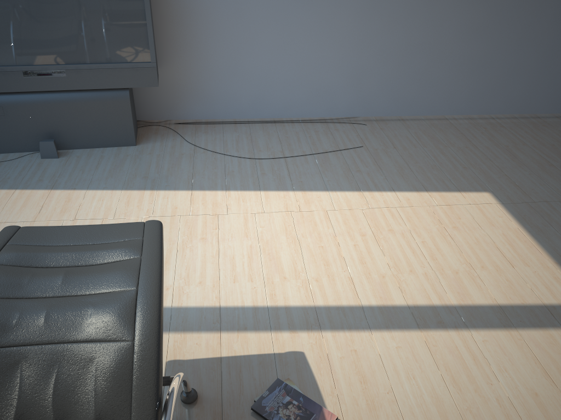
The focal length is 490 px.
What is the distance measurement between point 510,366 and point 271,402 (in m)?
1.15

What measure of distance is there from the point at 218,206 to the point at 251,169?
598 mm

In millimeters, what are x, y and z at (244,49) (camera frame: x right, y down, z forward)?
(-322, -1421, 4294)

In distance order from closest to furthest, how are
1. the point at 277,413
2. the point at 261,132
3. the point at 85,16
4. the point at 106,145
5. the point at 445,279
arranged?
the point at 277,413 → the point at 445,279 → the point at 85,16 → the point at 106,145 → the point at 261,132

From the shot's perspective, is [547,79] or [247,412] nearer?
[247,412]

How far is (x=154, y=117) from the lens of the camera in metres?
4.53

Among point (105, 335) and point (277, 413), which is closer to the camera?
point (105, 335)

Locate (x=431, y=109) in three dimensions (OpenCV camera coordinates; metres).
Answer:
(1.51, -1.00, 4.83)

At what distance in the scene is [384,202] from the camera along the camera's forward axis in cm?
350

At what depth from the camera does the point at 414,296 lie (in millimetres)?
2666

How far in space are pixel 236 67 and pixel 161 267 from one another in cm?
305

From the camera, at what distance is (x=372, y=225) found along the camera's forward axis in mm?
3247

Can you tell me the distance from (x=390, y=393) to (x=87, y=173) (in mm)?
2754

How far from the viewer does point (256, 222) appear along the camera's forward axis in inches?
127

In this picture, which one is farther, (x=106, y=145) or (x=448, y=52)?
(x=448, y=52)

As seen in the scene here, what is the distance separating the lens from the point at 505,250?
3050 mm

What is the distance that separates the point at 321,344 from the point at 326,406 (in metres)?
0.34

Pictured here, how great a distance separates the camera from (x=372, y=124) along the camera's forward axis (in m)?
4.73

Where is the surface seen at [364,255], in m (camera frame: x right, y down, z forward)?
(0.51, 0.28, 2.97)

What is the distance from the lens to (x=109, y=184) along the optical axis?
3.60 m

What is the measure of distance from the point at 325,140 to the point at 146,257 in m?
2.89

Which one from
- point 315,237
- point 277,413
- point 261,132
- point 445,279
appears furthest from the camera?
point 261,132

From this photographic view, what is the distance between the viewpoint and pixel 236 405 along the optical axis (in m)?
2.06
